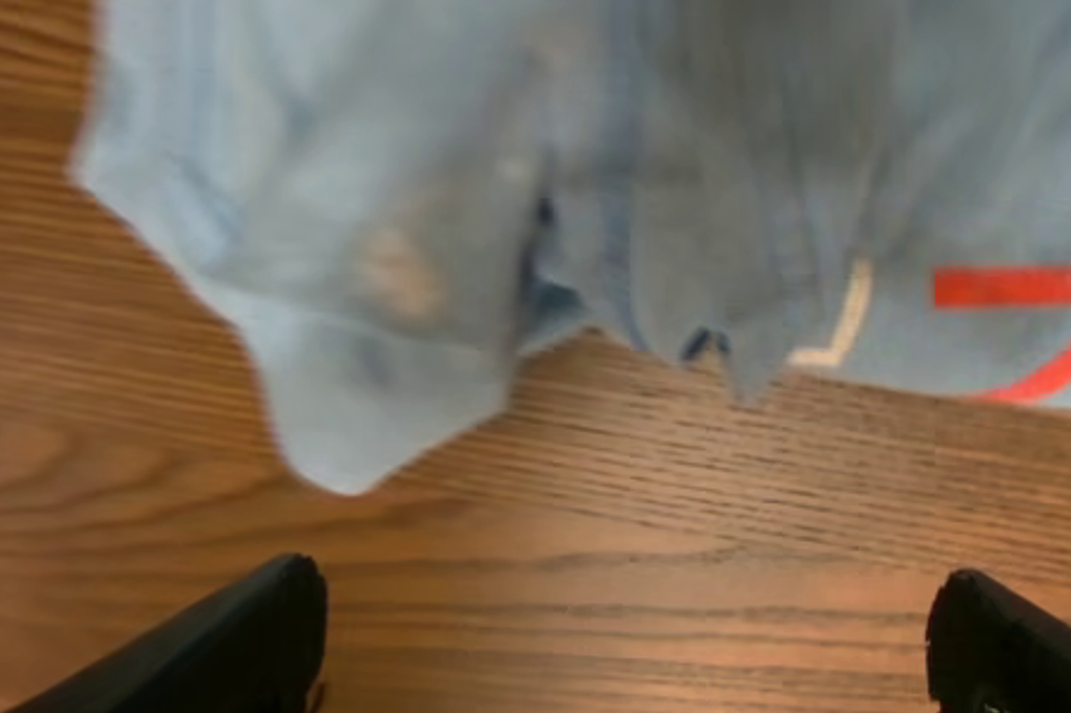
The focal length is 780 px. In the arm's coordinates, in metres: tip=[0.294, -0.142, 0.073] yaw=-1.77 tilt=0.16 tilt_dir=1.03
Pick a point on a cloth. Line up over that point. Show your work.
Cloth: pixel (929, 141)
Where the gripper would land: (686, 333)
Gap right in the picture ≈ 0.044 m
Gap up in the picture ≈ 0.044 m
Picture right, in the arm's axes = (cos(yaw), sin(yaw)) = (cos(-1.77), sin(-1.77)) = (-0.198, -0.980)
Picture up, in the arm's axes = (-sin(yaw), cos(yaw)) = (0.980, -0.198)
Move = gap right · picture right + gap up · picture up = 0.044 · (-0.198, -0.980) + 0.044 · (0.980, -0.198) = (0.034, -0.052) m
Target = tip + move = (0.294, -0.142) + (0.034, -0.052) = (0.328, -0.194) m
Distance to move = √(0.034² + (-0.052)²) = 0.062 m
Lined up already (within 0.02 m)? 0.062 ≥ 0.02, so no
